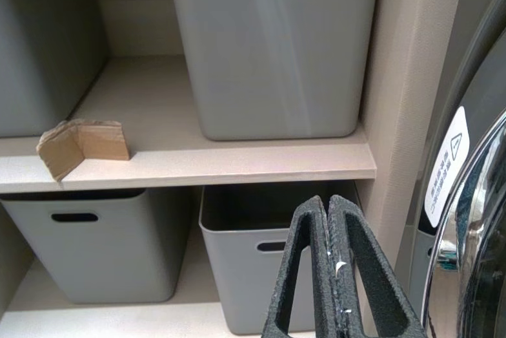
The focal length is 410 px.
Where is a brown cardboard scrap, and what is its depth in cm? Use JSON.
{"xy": [79, 139], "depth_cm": 54.8}
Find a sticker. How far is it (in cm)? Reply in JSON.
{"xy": [452, 154], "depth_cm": 29.4}
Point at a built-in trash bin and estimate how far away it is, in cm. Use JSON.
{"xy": [105, 236], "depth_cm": 72.5}
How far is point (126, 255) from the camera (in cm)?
76.0
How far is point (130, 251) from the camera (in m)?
0.76
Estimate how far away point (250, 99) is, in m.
0.55
